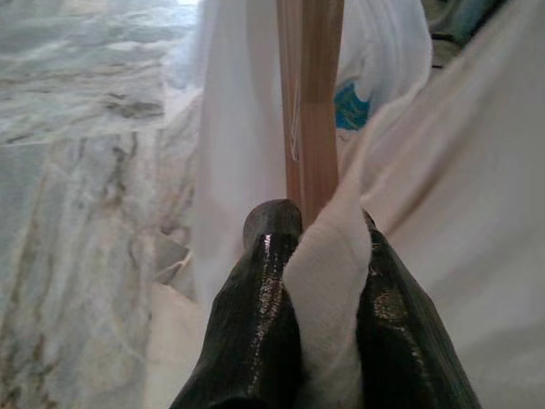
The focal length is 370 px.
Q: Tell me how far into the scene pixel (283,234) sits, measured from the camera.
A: around 7.2 centimetres
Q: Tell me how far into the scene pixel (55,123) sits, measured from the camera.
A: around 104.9 centimetres
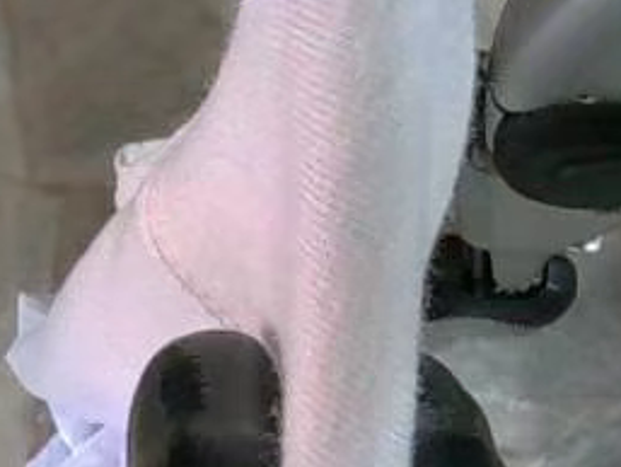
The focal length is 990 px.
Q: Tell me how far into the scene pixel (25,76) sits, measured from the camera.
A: around 80.2 centimetres
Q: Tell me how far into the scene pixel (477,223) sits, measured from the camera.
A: around 52.1 centimetres
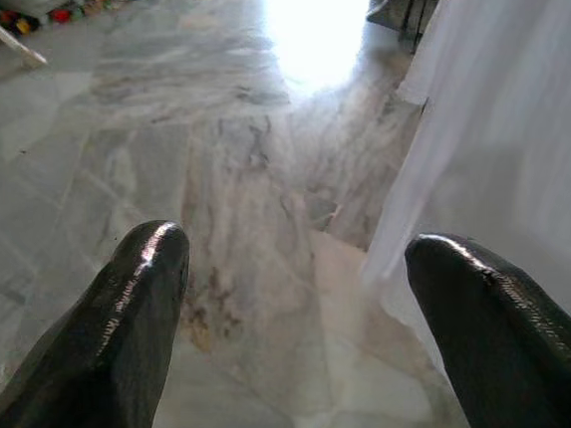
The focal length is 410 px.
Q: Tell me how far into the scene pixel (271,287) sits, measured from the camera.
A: around 84.4 centimetres
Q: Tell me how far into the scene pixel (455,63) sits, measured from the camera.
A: around 45.8 centimetres
